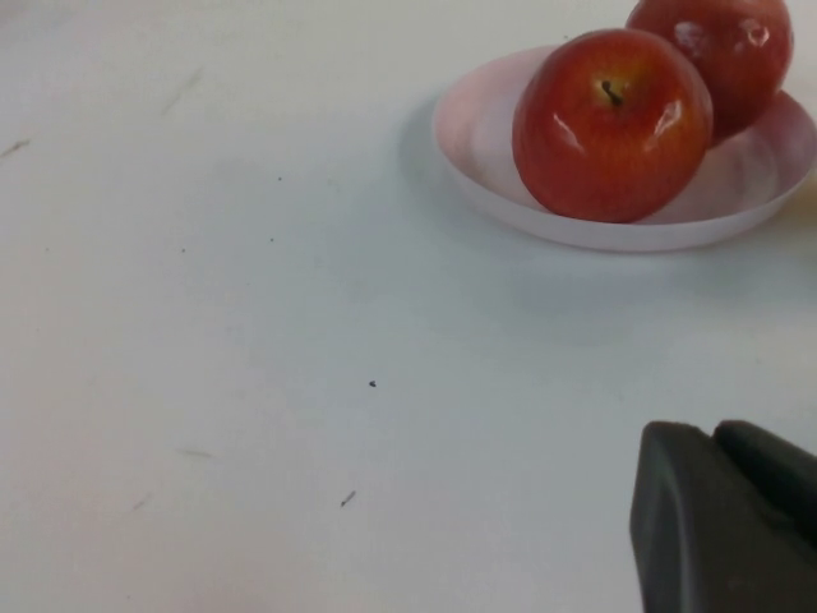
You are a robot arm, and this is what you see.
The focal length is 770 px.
Query: To tow the apple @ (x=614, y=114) further from the centre of the photo, which side of it should the rope be tied to, left or right?
1: left
2: right
Result: 2
Query: Would cropping away the left half of this picture keep the apple in view?
1: yes
2: no
Result: 1
